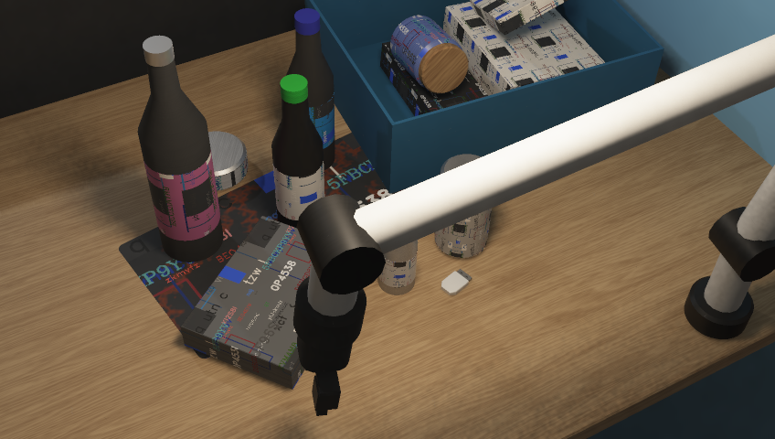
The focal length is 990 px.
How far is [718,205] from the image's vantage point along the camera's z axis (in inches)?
50.98

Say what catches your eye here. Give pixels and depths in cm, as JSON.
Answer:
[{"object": "plug", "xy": [455, 282], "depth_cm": 118.6}, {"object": "jar", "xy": [429, 54], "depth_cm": 128.5}]

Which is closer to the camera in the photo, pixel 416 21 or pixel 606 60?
pixel 416 21

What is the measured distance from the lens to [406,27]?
4.395 feet

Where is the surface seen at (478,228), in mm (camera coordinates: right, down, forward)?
(109, 10, 1181)

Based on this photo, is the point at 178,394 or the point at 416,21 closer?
the point at 178,394

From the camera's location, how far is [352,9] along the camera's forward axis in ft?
4.719

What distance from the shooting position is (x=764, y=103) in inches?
51.95

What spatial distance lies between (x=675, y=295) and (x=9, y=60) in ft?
3.150

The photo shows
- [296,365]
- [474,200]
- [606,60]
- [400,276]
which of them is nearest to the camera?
[474,200]

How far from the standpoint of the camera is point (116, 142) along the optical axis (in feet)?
4.416

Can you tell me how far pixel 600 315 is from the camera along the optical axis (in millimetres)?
1168

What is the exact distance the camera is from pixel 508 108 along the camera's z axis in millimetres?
1273

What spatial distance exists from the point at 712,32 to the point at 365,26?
495 mm

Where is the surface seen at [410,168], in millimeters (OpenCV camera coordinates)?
(30, -66, 1276)

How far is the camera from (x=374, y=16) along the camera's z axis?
57.69 inches

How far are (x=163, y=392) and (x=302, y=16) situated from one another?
0.460m

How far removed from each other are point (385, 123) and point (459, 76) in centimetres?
15.0
